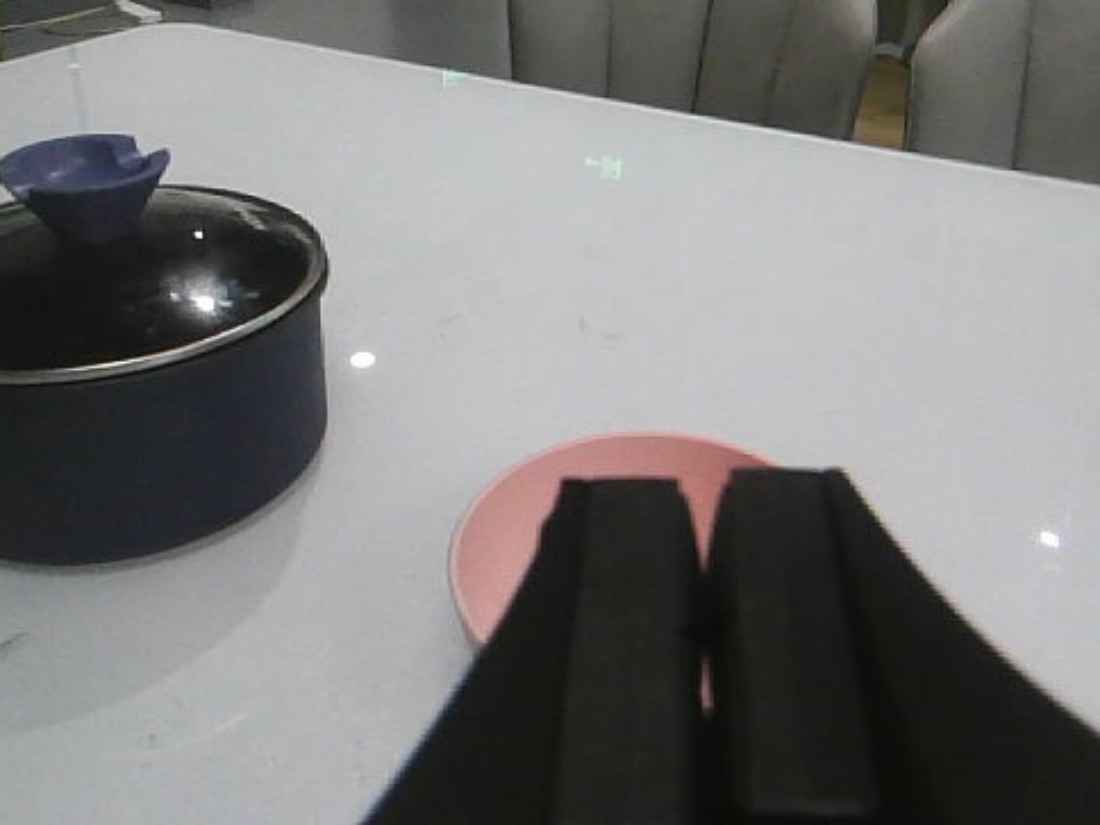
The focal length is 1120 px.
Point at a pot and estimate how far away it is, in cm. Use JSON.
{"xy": [142, 371], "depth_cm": 40.0}
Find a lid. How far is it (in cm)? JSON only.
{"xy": [217, 262], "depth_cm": 46.7}
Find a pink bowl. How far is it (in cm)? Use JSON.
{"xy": [494, 542], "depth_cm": 40.0}
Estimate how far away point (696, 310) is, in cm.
65.4
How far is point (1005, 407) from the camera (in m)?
0.576
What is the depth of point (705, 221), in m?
0.774
